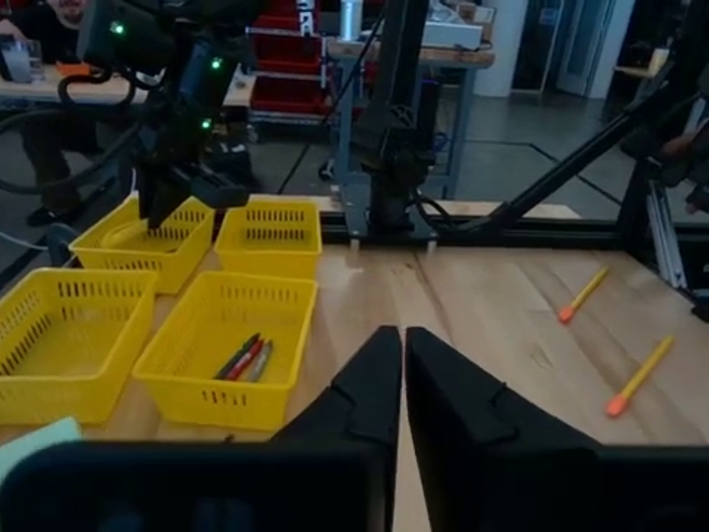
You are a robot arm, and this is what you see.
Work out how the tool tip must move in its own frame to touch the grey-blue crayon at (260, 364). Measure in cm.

10.5 to the left; 16.7 down; 27.2 forward

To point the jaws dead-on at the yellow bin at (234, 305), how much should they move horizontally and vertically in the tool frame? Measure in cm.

14.1 to the left; 13.7 down

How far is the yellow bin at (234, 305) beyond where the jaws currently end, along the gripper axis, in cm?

33.2

